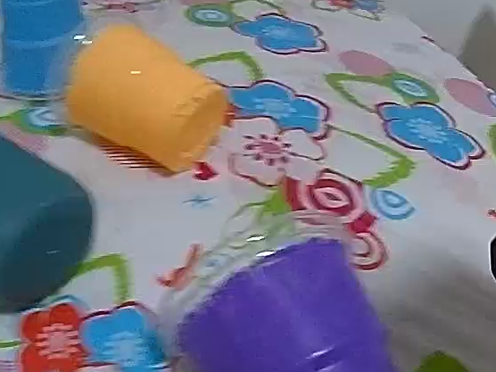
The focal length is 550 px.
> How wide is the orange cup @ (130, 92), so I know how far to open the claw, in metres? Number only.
0.058
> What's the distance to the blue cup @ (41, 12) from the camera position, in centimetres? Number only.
31.3
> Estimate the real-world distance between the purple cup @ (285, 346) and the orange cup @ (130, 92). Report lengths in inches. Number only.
6.8
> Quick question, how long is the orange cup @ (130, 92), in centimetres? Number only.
8.8
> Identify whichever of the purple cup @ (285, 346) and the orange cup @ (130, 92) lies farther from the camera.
orange cup
